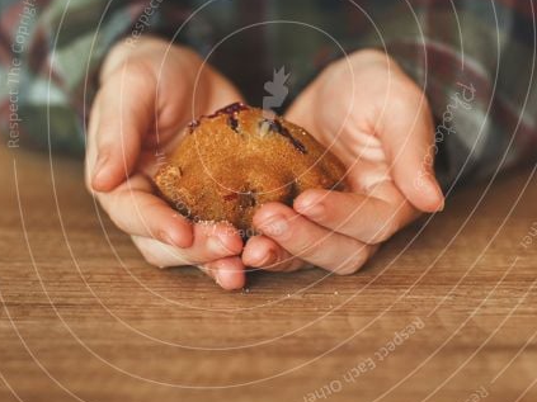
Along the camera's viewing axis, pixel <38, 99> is 0.66 metres out.
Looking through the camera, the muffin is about 0.51 metres away.
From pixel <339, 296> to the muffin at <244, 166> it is 0.06 metres.
